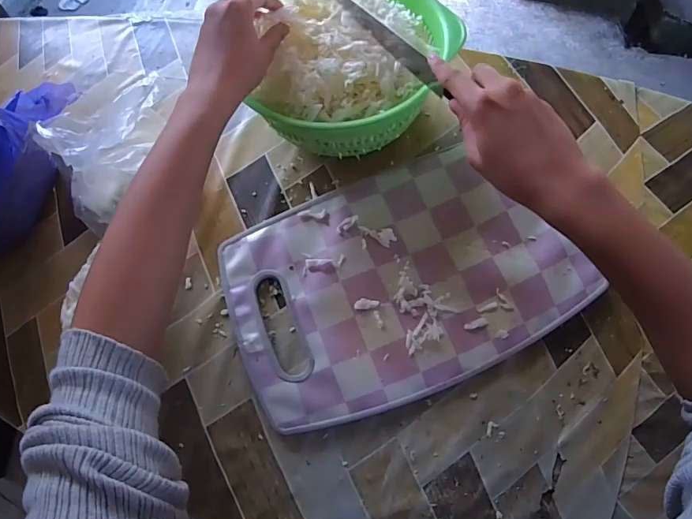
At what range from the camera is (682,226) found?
1.529 ft

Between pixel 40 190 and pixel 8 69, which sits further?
pixel 8 69

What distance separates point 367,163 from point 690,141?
43.4 centimetres

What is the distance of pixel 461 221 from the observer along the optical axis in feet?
1.57

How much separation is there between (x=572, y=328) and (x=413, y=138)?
267 millimetres

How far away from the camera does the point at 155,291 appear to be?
0.29 meters

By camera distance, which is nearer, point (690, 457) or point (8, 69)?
point (690, 457)

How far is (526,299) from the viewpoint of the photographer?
1.457 ft

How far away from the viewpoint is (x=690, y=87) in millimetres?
1573

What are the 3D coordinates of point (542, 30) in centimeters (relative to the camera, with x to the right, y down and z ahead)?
(89.6, -96.8, 184.4)

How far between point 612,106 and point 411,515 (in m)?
0.51

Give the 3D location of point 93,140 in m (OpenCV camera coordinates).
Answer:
(-0.231, -0.104, 0.392)

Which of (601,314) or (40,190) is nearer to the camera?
(601,314)

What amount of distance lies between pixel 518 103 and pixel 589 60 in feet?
6.10

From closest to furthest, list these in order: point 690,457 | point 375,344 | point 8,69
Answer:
point 690,457 → point 375,344 → point 8,69

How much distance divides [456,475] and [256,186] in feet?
1.19

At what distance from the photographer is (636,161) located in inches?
19.55

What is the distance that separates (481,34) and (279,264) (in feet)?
5.89

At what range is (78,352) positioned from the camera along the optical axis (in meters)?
0.26

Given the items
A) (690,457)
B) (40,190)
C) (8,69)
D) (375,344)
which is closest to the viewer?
(690,457)

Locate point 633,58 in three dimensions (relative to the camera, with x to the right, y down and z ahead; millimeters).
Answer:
(1359, -855, 1813)

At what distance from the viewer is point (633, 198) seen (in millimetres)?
482

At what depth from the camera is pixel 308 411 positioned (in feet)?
1.40
